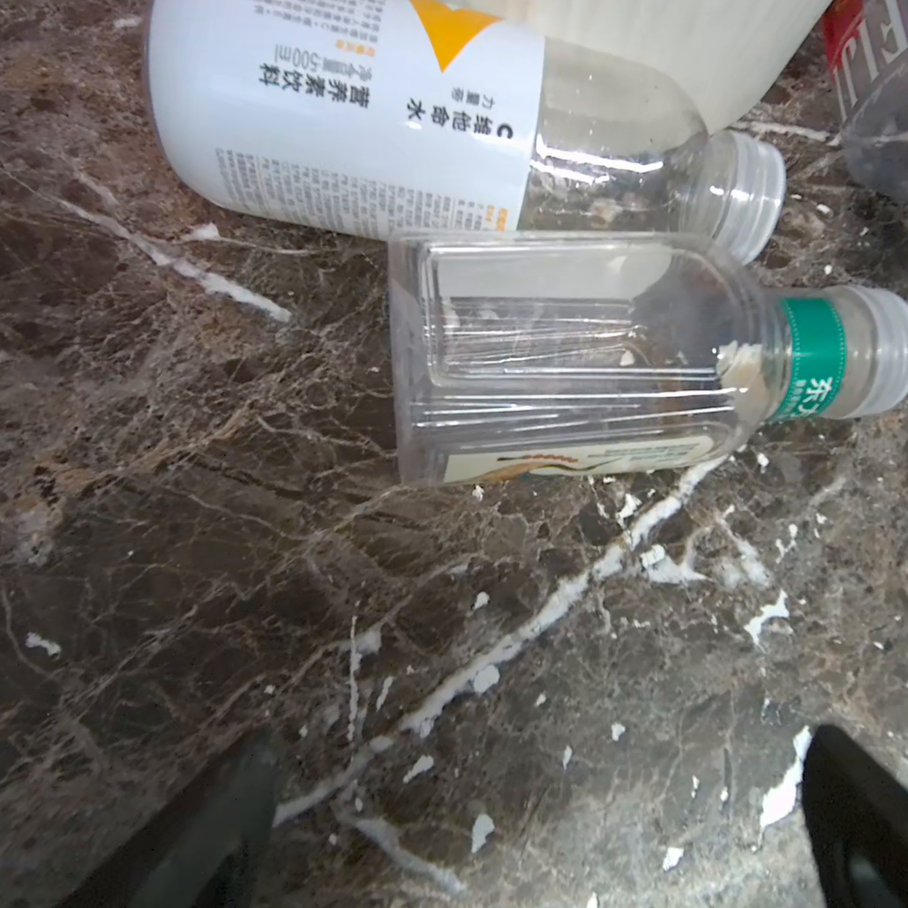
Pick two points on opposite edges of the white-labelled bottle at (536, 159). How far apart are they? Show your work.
Actual size ≈ 18.4 cm
Edges: (145, 52), (774, 225)
Apparent size = √((774 − 145)² + (225 − 52)²) = 652 px
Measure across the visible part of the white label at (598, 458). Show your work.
Actual size ≈ 7.6 cm
Edges: (446, 470), (711, 450)
Apparent size = √((711 − 446)² + (470 − 450)²) = 266 px
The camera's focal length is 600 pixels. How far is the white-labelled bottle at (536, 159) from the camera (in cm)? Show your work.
Depth = focal length × actual size ÷ apparent size = 600 × 18.4 ÷ 652 = 16.9 cm
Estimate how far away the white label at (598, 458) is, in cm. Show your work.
Depth = focal length × actual size ÷ apparent size = 600 × 7.6 ÷ 266 = 17.1 cm
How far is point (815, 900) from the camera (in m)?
0.172
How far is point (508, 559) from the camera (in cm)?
18.8
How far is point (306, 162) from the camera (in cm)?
16.1
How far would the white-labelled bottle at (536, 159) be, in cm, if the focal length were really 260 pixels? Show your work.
Depth = focal length × actual size ÷ apparent size = 260 × 18.4 ÷ 652 = 7.3 cm
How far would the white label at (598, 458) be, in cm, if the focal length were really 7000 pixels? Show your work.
Depth = focal length × actual size ÷ apparent size = 7000 × 7.6 ÷ 266 = 200.0 cm
